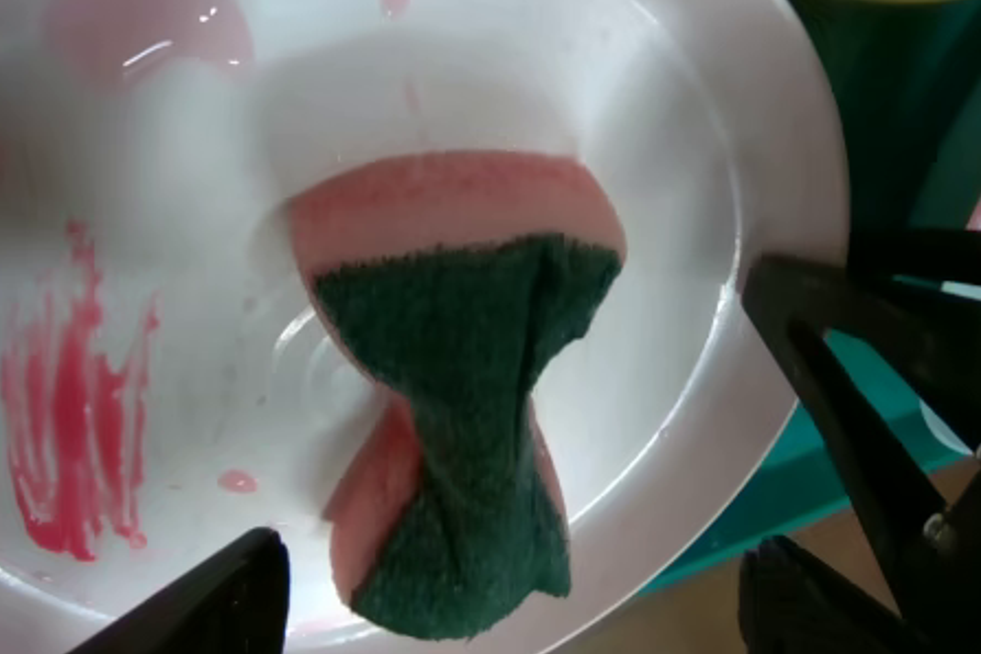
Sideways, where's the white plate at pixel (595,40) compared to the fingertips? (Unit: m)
For the white plate at pixel (595,40): 0.014 metres right.
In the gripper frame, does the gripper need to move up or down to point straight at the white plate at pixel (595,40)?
For pointing at the white plate at pixel (595,40), the required vertical shift in gripper coordinates is up.
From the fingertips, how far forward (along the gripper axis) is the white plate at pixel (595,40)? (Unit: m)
0.056 metres from the fingertips.
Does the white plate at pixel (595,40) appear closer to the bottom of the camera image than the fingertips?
No.
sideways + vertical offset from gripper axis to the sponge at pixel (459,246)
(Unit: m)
The alignment correction needed for the sponge at pixel (459,246) in the end effector's frame is 0.007 metres left and 0.036 metres up.
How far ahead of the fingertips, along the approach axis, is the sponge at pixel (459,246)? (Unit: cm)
That'd be 2.4 centimetres.
